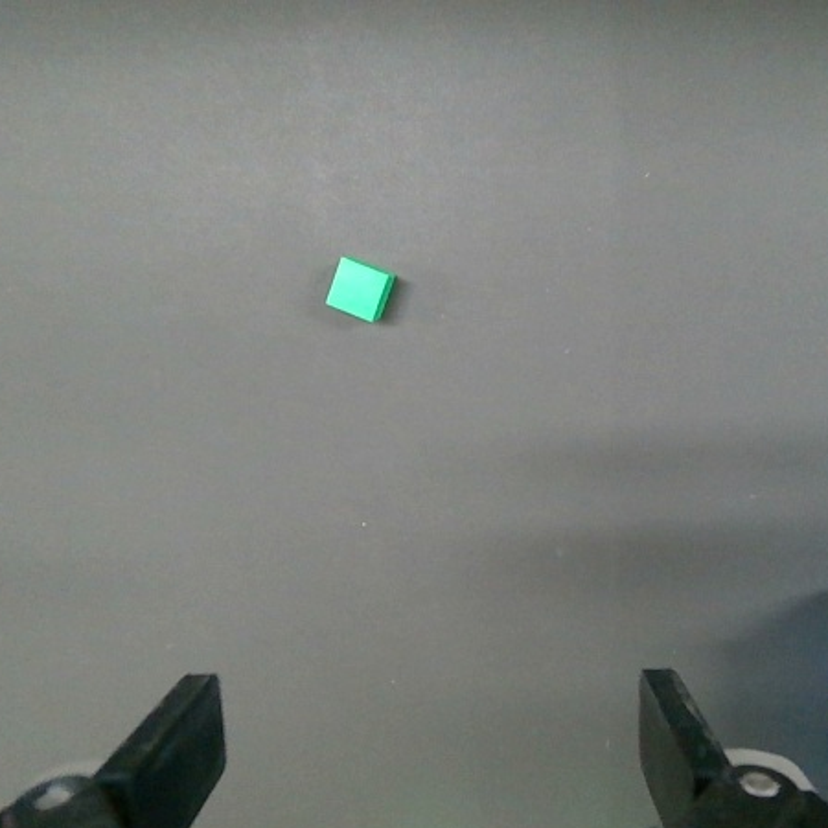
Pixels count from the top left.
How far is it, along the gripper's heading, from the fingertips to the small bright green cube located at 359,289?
0.350 m
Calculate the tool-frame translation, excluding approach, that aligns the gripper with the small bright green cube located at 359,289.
0.074 m left, 0.144 m up
